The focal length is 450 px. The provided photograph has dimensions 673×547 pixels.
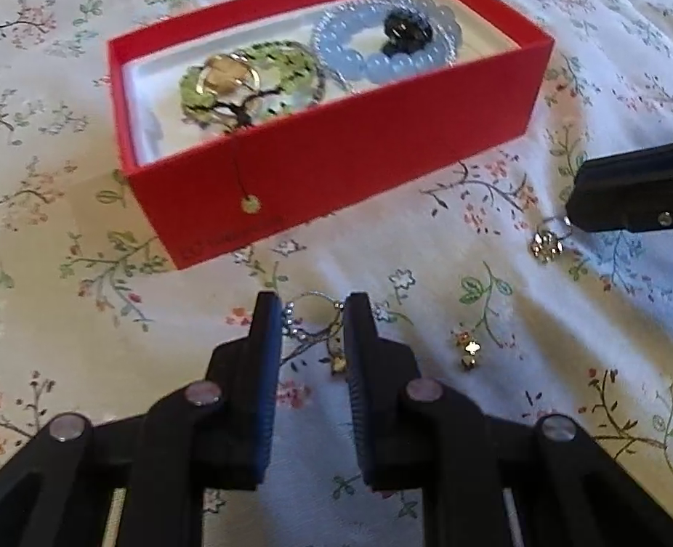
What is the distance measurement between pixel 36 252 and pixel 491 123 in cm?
21.4

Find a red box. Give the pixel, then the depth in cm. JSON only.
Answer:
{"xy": [328, 159], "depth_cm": 15.6}

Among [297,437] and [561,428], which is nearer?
[561,428]

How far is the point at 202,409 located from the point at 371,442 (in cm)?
3.1

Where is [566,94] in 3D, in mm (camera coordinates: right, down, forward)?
(130, -94, 211)

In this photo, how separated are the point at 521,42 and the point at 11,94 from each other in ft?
0.997

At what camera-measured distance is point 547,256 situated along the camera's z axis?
0.174 m

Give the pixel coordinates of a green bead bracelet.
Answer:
(299, 65)

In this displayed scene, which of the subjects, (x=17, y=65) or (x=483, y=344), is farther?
(x=17, y=65)

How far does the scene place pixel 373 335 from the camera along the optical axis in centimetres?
10.4

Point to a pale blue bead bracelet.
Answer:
(371, 57)

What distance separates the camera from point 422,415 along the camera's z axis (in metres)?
0.079

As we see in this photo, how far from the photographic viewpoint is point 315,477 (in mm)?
135

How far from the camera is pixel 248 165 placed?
141 mm

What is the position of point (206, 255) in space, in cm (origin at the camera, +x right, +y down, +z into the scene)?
(-5.1, -0.6, 17.0)

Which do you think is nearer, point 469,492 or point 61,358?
point 469,492

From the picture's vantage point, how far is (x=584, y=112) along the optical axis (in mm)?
204

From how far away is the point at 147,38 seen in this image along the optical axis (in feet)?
0.550

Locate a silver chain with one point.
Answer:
(310,319)

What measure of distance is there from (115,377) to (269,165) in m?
0.097

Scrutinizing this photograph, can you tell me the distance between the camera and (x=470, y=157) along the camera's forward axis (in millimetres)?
198
